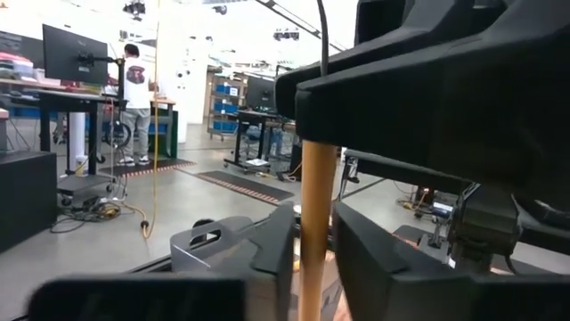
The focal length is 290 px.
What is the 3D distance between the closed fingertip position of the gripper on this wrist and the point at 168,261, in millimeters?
371

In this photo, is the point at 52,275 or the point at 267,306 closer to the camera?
the point at 267,306

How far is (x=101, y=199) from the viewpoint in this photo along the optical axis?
2668mm

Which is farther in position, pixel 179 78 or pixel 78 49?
pixel 179 78

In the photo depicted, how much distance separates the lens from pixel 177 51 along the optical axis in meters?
5.209

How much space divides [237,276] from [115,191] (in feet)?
11.212

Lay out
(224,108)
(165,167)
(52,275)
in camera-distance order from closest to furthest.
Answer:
1. (52,275)
2. (165,167)
3. (224,108)

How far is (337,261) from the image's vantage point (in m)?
0.091

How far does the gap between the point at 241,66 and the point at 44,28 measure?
3.618 m

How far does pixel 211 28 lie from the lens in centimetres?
534.0

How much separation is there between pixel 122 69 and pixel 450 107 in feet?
10.876

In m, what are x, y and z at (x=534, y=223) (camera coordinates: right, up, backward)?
(0.599, -0.146, -0.691)

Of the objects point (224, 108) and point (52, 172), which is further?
point (224, 108)

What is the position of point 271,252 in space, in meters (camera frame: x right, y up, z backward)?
(-0.004, -0.021, -0.066)

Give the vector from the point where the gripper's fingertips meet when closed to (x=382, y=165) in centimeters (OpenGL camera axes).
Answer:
(27.8, 1.2, -76.5)

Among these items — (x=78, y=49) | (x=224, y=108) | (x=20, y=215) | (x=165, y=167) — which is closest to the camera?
(x=20, y=215)

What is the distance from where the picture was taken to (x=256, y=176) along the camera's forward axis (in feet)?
14.557

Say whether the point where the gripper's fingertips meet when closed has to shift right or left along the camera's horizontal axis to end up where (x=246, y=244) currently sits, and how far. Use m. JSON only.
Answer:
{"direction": "left", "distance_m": 0.020}

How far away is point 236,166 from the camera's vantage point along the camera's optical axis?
4.814 metres

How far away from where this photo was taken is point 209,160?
5.013 metres

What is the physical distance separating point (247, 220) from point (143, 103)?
379.5cm

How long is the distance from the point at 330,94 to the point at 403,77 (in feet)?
0.057

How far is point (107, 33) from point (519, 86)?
5873 mm

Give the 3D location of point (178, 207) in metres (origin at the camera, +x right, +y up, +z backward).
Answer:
(-1.098, -0.445, -2.900)

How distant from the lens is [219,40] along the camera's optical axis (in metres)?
5.415

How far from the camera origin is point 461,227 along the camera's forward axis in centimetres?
42.0

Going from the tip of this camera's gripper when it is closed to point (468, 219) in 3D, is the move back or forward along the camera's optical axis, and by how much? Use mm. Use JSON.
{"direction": "forward", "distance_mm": 301}
